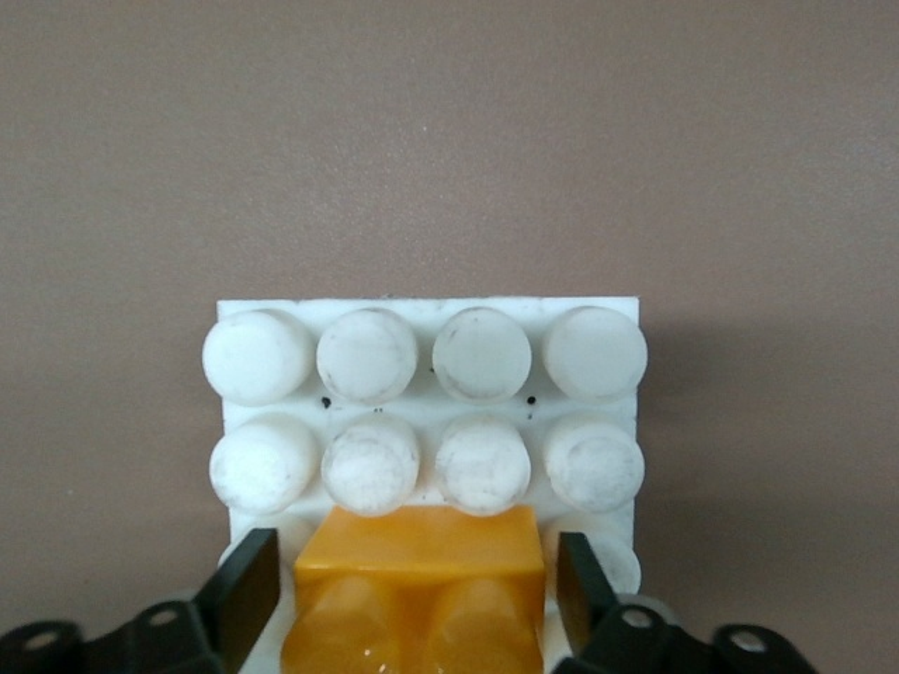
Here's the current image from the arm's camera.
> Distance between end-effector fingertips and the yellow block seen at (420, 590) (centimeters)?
2.6 centimeters
